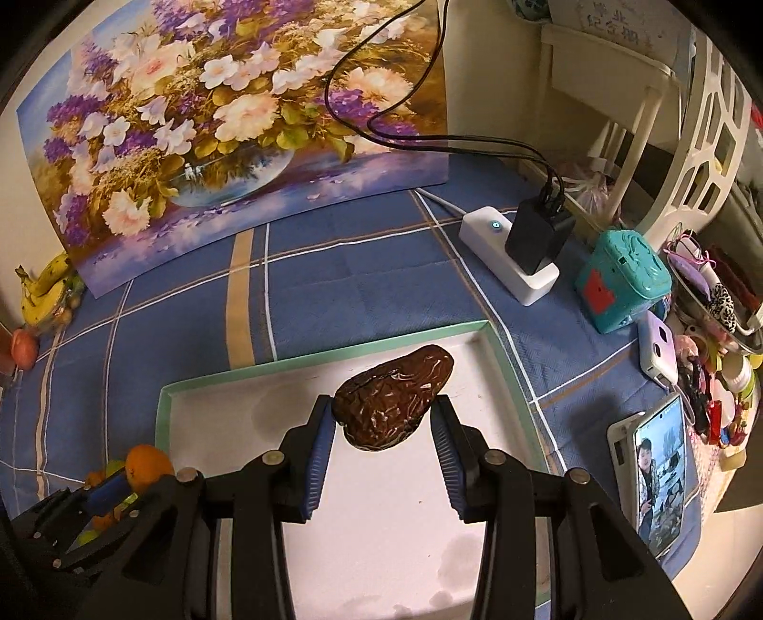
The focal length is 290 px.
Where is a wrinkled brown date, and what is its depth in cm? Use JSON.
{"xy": [393, 396], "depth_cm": 10.8}
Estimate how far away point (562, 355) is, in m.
0.227
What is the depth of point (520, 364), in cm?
22.7
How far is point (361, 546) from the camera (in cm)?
16.2
